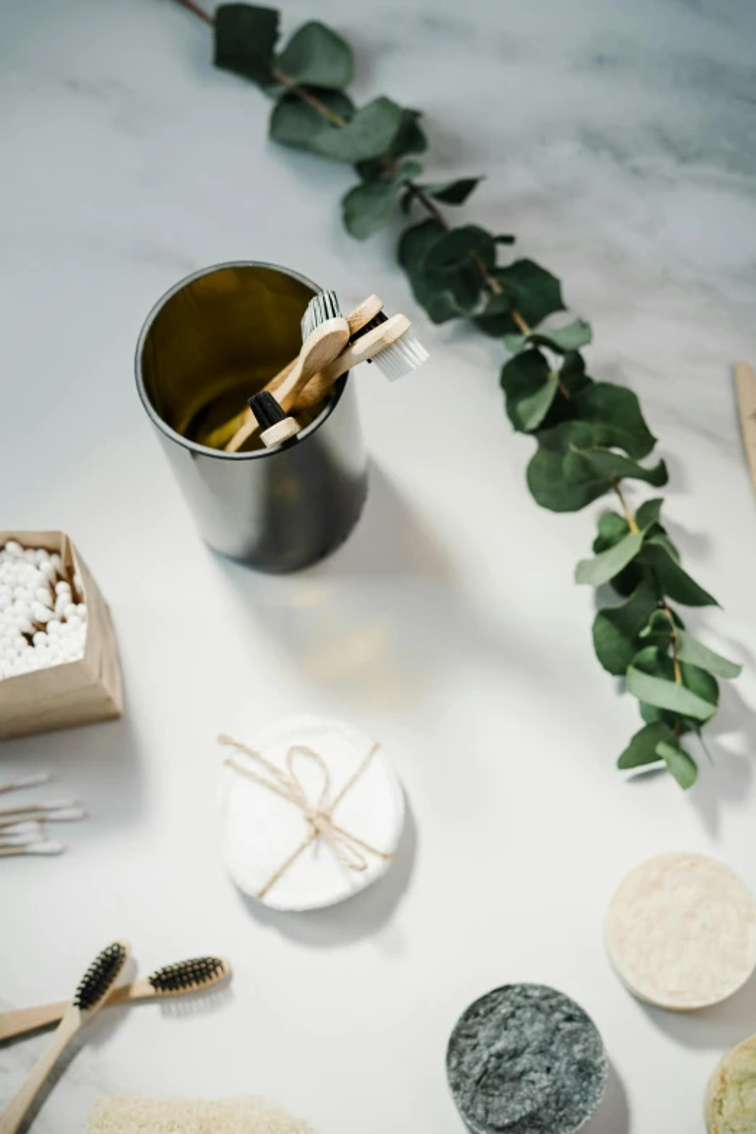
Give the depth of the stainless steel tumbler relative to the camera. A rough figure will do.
It's roughly 715 mm from the lens.
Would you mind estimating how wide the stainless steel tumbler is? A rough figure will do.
Close to 74 mm.
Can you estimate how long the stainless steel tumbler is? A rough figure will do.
It measures roughly 119 mm.
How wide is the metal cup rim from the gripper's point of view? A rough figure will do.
About 75 mm.
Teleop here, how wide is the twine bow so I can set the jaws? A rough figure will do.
Close to 75 mm.
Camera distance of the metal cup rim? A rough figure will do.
645 mm.
